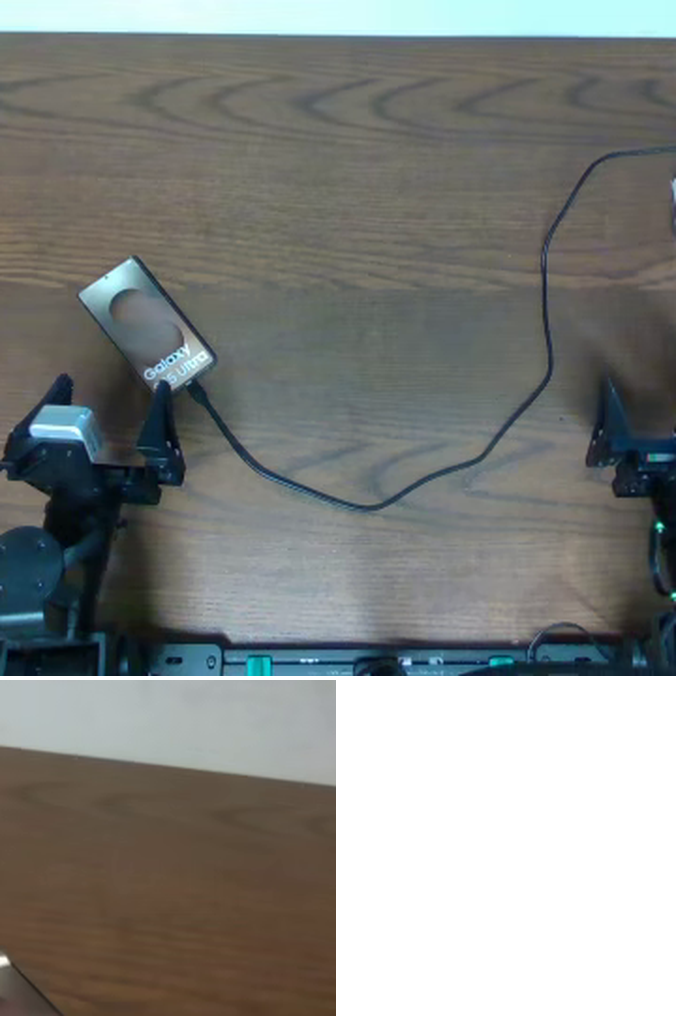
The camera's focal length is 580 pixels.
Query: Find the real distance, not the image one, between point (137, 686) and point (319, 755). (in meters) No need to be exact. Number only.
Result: 0.22
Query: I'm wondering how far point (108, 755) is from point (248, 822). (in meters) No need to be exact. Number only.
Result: 0.17
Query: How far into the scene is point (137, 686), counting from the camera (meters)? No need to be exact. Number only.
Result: 0.58
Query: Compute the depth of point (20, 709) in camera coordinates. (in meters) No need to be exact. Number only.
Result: 0.58
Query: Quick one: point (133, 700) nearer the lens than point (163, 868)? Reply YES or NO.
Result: NO.
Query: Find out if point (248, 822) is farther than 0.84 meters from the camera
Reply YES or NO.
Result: NO.
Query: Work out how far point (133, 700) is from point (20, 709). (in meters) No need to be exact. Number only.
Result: 0.12
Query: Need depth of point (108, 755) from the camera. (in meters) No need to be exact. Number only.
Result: 0.62
